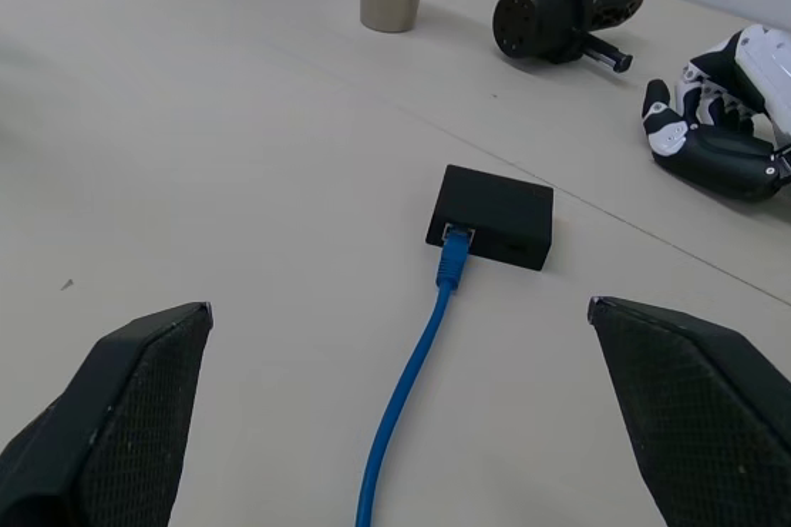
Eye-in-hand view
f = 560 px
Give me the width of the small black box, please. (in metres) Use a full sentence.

Side to side, the width of the small black box is about 0.054 m.

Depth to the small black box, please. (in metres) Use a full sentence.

Along the camera's viewing axis, the small black box is 0.269 m out.

